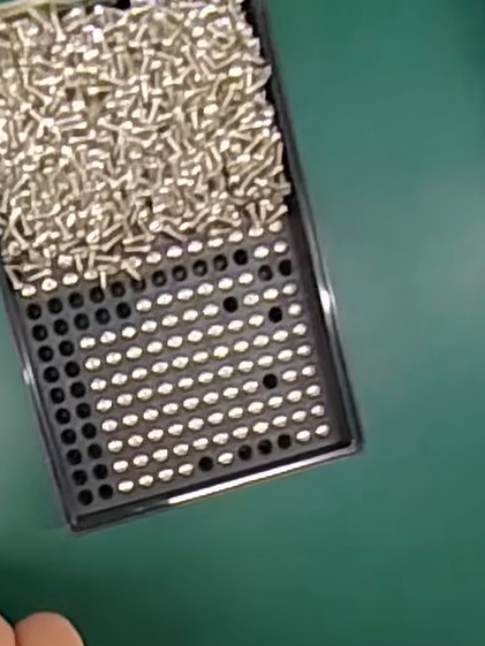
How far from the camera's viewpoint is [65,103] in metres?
0.223

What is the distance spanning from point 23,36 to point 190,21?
44 millimetres

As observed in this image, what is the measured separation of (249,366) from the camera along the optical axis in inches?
9.46

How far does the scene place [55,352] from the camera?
0.744 feet

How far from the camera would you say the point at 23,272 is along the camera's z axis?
0.223 meters

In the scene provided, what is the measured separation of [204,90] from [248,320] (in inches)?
2.47

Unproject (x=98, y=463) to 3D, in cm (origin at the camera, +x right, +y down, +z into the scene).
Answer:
(-4.1, 4.0, 22.8)

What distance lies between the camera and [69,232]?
8.91 inches

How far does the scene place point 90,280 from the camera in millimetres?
230

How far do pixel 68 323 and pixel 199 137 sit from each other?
6.1 cm

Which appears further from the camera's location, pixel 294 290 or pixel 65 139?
pixel 294 290

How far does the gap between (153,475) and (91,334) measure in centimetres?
4.4

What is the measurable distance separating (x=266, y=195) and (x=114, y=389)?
2.71 inches

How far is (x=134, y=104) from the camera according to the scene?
0.745 ft

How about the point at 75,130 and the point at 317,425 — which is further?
the point at 317,425

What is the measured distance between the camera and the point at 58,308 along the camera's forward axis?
228mm

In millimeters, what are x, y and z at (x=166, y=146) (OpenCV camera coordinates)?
(-21, -47, 230)

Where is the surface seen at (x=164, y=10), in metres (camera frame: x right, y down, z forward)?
(-0.022, -0.080, 0.230)

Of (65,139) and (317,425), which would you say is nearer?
(65,139)

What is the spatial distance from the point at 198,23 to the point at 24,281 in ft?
0.268

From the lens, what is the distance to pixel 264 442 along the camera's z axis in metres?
0.241
